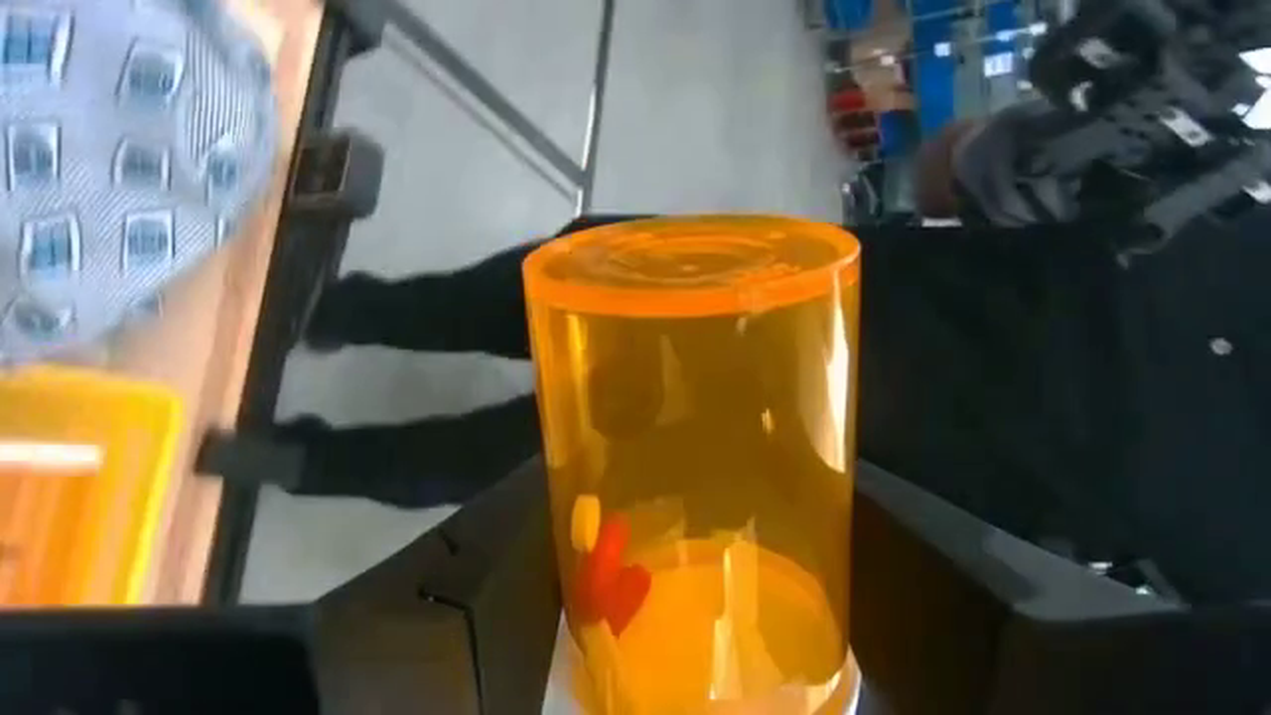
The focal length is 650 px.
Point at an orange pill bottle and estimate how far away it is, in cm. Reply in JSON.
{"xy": [694, 457], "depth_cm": 7.5}
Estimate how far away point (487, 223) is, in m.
1.654
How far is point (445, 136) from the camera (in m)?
1.532
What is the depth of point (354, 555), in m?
1.276
